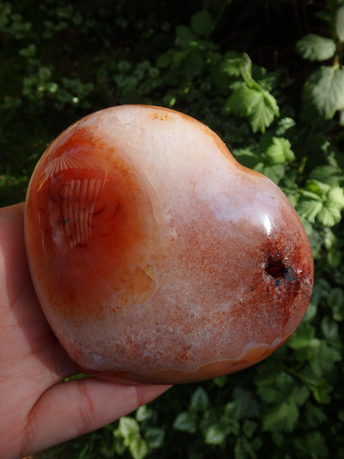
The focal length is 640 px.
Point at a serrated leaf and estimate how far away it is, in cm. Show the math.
Position in the image: (253, 106)
Edge pixels: (232, 93), (273, 118)
Apparent size = sqrt((273 - 232)^2 + (118 - 93)^2) = 48 px
Physical size: about 3.5 cm
Depth = focal length * physical size / apparent size = 640 * 3.5 / 48 = 46.7 cm
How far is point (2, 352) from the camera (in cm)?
42.1
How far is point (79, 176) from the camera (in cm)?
36.8
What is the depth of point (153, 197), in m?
0.364
